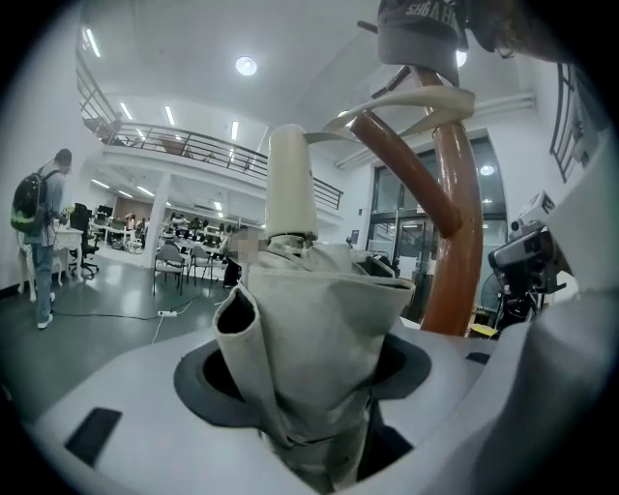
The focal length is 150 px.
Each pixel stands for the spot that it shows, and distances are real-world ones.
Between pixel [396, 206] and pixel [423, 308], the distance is 110 in.
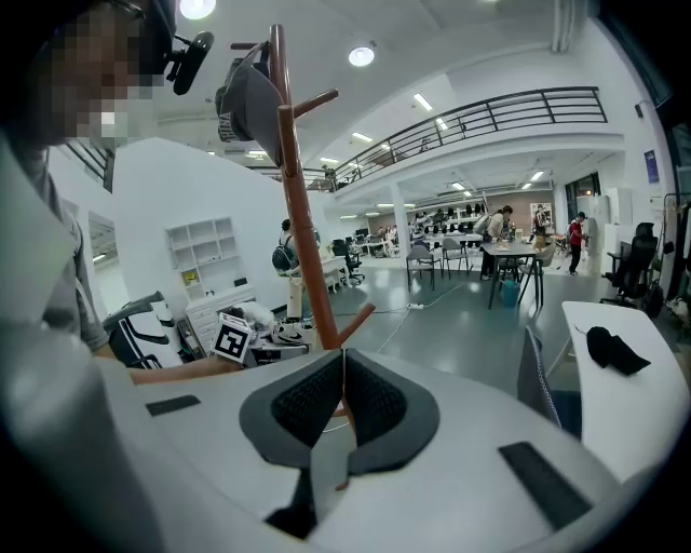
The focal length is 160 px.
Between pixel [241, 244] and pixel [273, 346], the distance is 106 in.
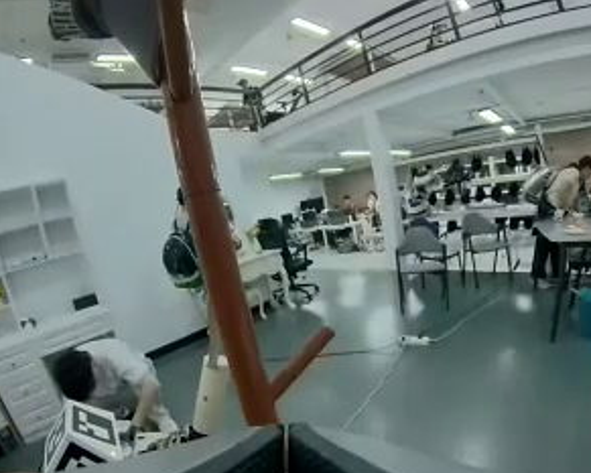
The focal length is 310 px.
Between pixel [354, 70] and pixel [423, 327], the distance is 147 in.
